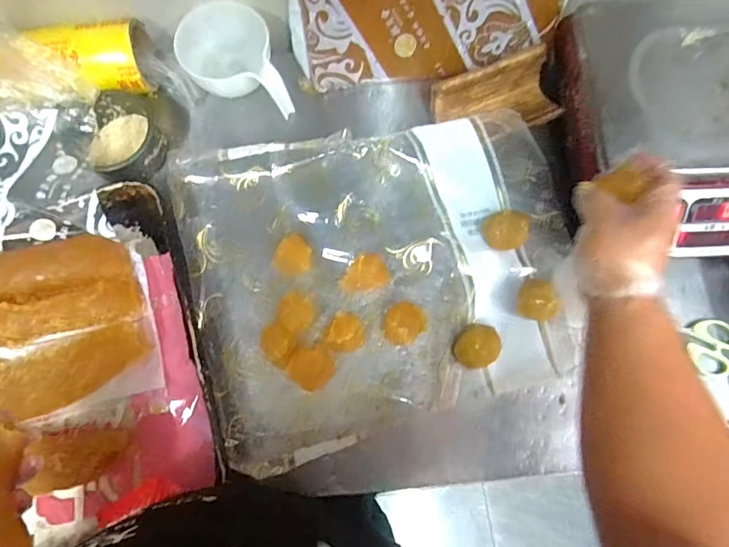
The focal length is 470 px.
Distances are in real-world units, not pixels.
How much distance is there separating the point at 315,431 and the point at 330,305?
14.9 centimetres

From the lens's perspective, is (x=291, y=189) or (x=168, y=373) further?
(x=291, y=189)

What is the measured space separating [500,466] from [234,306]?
36.6 cm

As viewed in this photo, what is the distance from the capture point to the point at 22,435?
391 mm

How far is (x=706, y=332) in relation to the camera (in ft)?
1.84

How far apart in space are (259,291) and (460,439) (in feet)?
0.98

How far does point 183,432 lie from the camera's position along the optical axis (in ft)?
1.72

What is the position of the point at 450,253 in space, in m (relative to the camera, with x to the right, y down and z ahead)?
(0.108, -0.025, 0.587)

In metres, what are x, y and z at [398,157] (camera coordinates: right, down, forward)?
(0.045, -0.152, 0.612)

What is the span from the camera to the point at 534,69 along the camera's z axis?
2.042 feet

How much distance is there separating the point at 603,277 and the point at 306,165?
1.273 feet

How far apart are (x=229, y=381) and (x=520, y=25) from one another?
0.57 meters

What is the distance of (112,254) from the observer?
1.855 feet

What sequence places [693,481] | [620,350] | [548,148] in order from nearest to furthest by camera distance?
[693,481] → [620,350] → [548,148]

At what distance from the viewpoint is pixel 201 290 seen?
0.56 meters

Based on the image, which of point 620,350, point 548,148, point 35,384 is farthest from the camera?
point 548,148

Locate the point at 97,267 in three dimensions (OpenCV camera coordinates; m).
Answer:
(-0.319, -0.007, 0.556)

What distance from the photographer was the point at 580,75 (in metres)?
0.57

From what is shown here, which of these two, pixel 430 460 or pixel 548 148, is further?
pixel 548 148

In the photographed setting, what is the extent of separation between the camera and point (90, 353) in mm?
524

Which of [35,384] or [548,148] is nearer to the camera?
[35,384]

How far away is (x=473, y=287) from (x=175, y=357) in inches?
14.68

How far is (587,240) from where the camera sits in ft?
1.32
